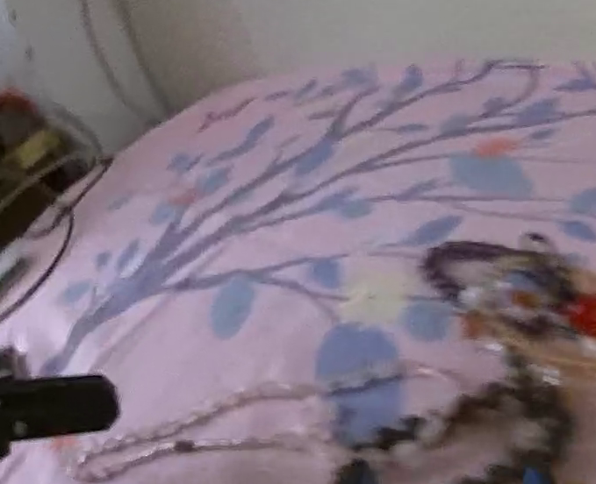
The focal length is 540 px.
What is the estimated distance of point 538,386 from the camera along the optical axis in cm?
15.8

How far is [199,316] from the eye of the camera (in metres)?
0.28

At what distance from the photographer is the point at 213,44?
65.3cm

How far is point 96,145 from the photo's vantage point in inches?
30.97

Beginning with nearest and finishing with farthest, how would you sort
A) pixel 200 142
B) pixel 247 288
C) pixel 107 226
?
1. pixel 247 288
2. pixel 107 226
3. pixel 200 142

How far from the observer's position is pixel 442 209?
26.8 cm

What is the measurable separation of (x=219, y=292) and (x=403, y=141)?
161mm

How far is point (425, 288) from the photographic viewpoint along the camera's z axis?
0.730 feet

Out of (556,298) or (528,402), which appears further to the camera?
(556,298)

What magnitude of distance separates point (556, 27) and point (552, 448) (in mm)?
332

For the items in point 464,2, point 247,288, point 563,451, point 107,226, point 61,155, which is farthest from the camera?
point 61,155

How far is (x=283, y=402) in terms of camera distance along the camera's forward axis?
20.5cm

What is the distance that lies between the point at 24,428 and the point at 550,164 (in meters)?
0.28

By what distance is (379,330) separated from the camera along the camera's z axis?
214 mm

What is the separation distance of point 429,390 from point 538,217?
0.353 ft

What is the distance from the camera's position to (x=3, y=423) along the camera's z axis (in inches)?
6.34

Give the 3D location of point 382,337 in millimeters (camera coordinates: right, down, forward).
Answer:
(33, 38, 210)

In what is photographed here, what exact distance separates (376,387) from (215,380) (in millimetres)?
79

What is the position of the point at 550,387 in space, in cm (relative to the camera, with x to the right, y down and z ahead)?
(8.1, 4.6, 15.5)

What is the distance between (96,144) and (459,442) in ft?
2.49

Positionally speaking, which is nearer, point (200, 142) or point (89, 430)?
point (89, 430)

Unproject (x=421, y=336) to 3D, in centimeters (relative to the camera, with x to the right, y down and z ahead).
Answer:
(4.7, 3.6, 20.1)

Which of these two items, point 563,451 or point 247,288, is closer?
point 563,451
